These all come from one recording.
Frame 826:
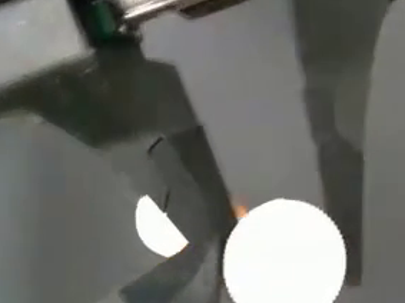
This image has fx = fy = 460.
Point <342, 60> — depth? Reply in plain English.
9.6 cm or so.
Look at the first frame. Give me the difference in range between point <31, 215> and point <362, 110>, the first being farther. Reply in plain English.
About 25.6 cm further away.
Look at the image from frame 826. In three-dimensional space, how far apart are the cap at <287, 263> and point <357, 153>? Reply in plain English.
Roughly 3.0 cm in a straight line.
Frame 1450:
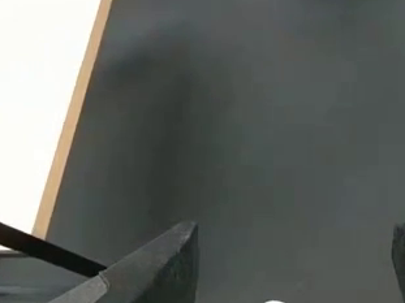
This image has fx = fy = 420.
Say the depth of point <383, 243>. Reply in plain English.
That's 31.0 cm.
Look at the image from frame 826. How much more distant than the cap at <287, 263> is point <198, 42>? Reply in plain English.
Depth difference is 26.1 cm.
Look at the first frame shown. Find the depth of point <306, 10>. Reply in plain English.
Approximately 8.9 cm.
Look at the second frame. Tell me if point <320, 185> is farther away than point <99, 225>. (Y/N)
N
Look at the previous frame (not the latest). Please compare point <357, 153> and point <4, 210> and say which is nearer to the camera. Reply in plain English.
Point <357, 153>, I think.
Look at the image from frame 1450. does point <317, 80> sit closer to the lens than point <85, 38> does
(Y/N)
N
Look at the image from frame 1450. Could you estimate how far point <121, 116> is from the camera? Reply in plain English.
Close to 47.6 cm.
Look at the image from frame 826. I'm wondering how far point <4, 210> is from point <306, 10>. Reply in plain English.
~33.3 cm
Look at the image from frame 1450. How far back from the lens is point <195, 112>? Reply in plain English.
Roughly 44.1 cm from the viewpoint.
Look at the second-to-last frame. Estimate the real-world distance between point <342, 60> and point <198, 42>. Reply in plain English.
Looks like 27.2 cm.
